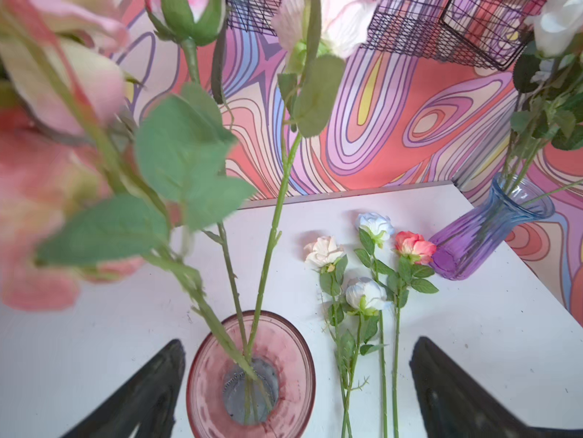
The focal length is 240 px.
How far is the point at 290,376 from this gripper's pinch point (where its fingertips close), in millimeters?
150

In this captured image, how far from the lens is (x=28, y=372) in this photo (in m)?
0.34

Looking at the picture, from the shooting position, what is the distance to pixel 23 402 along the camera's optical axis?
0.33m

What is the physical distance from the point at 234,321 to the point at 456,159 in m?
0.82

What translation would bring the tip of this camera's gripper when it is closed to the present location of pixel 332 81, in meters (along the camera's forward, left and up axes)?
(0.029, -0.020, 0.115)

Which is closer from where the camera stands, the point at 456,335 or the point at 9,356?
the point at 9,356

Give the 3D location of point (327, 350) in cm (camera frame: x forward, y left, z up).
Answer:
(42.3, -6.3, -21.2)

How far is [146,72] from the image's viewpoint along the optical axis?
37.0cm

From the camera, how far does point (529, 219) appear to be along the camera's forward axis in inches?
15.46

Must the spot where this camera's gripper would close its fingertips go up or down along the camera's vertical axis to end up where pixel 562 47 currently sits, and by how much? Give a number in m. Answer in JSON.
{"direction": "up", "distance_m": 0.217}

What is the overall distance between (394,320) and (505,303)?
28.3cm

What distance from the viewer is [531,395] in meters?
0.43

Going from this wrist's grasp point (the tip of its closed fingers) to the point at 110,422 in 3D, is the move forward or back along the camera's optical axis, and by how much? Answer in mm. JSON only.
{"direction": "back", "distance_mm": 34}

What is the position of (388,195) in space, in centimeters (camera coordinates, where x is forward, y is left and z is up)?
(69.6, -28.1, 6.5)

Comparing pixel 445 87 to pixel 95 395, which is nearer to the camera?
pixel 95 395

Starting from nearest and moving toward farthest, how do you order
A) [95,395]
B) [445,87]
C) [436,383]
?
1. [436,383]
2. [95,395]
3. [445,87]

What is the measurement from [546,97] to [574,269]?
53.2 centimetres

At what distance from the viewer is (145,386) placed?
7.2 cm

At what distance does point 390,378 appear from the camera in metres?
0.41

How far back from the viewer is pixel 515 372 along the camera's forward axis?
448 millimetres

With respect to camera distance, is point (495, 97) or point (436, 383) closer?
point (436, 383)

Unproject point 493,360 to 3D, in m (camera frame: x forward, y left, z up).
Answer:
(0.455, -0.380, -0.249)

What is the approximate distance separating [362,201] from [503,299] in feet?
1.22

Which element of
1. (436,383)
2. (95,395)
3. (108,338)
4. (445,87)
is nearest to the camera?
(436,383)

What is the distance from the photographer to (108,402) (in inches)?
2.60

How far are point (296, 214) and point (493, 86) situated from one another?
56.4cm

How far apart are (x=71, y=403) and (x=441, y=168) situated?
953mm
